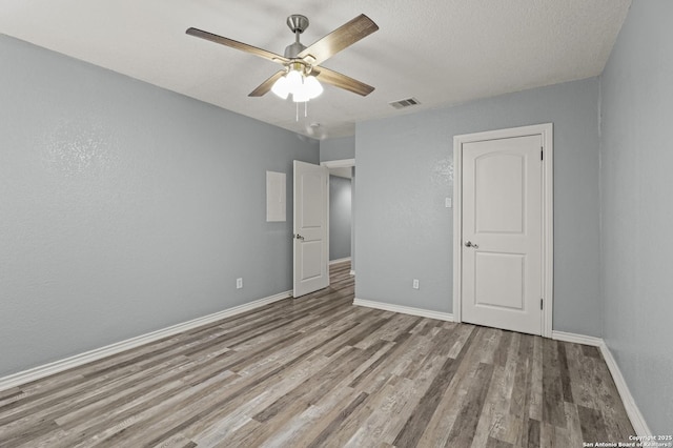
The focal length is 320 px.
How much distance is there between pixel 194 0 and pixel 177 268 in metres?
2.52

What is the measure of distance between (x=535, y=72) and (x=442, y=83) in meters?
0.81

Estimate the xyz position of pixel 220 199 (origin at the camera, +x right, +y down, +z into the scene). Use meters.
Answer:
(-1.41, -0.30, 3.93)

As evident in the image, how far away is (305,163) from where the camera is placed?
16.5 feet

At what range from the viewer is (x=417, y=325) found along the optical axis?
367 cm

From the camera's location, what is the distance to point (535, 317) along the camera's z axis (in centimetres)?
334

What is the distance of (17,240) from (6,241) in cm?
6

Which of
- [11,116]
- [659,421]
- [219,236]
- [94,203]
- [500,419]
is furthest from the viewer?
[219,236]

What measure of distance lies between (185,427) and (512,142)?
378 centimetres

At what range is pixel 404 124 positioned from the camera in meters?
4.15

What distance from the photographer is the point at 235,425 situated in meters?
1.91

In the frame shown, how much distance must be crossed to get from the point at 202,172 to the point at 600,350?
438cm

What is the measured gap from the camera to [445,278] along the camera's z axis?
3.87 meters

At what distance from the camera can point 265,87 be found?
2416 millimetres

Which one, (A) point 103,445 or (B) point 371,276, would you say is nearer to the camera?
(A) point 103,445

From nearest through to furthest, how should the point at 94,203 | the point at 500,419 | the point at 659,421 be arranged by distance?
the point at 659,421, the point at 500,419, the point at 94,203

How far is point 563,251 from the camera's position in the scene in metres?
3.20

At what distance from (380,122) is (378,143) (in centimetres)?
28

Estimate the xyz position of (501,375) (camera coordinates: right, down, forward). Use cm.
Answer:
(127, 117, 249)

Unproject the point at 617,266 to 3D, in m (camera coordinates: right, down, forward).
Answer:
(2.10, 0.32, 2.42)

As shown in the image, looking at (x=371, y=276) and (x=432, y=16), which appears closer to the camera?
(x=432, y=16)

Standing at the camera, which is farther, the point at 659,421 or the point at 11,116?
the point at 11,116

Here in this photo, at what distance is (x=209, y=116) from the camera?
381 centimetres
